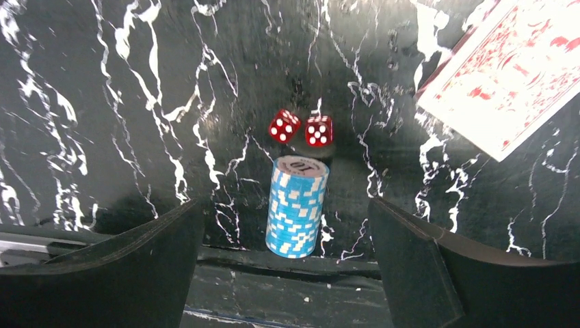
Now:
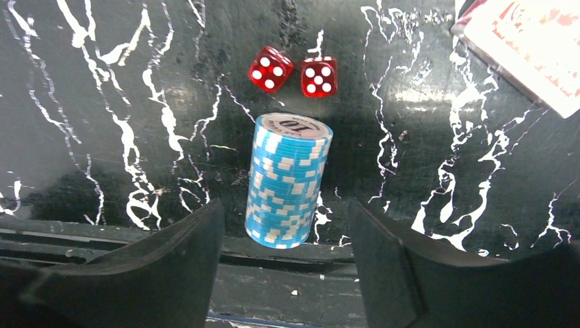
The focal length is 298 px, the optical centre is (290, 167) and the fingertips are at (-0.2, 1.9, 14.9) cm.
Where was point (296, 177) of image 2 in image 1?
[302, 204]
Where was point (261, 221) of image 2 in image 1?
[277, 236]
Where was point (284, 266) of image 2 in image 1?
[298, 277]
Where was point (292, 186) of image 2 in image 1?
[299, 210]
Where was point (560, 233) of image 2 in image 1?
[521, 251]
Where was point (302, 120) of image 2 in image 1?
[307, 161]
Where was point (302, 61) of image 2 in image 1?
[306, 120]
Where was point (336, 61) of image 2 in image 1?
[330, 120]
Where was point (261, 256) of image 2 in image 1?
[279, 268]
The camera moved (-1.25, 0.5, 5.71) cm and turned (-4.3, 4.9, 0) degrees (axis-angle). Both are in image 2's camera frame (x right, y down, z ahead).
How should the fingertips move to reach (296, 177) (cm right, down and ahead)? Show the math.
Same point in image 1: (302, 204)
Lens distortion: small
Without the rotation = (302, 204) rotated by (4.3, -4.9, 0) degrees = (276, 181)
Parallax in x = 276 - 296 = -20 px
Pixels from centre = 276 - 290 = -14 px
Depth = (focal length × move right - pixels from centre × move ahead) / parallax = (298 × (-1.25) - (-14) × 5.71) / (-20) = (-372.5 - (-79.94)) / (-20) = -292.56 / (-20) = 14.6 cm
Right of the camera = (x - centre x) × depth / focal length = (296 - 290) × 14.6 / 298 = 0.3 cm
Down from the camera = (y - centre y) × depth / focal length = (177 - 167) × 14.6 / 298 = 0.5 cm
From the fingertips = (right, down, depth) - fingertips = (0.3, 0.5, 14.6) - (-0.2, 1.9, 14.9) = (0.5, -1.4, -0.3) cm
Between the fingers? maybe
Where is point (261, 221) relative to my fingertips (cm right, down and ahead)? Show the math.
Same point in image 1: (277, 236)
Lens distortion: small
Without the rotation = (277, 236) rotated by (4.3, -4.9, 0) degrees = (252, 213)
Parallax in x = 252 - 261 = -9 px, too small to triangulate
Estimated depth ≈ 16.0 cm
Right of the camera = (x - centre x) × depth / focal length = (261 - 290) × 16.0 / 298 = -1.6 cm
Down from the camera = (y - centre y) × depth / focal length = (221 - 167) × 16.0 / 298 = 2.9 cm
From the fingertips = (right, down, depth) - fingertips = (-1.6, 2.9, 16.0) - (-0.2, 1.9, 14.9) = (-1.4, 1.0, 1.1) cm
Between the fingers? maybe
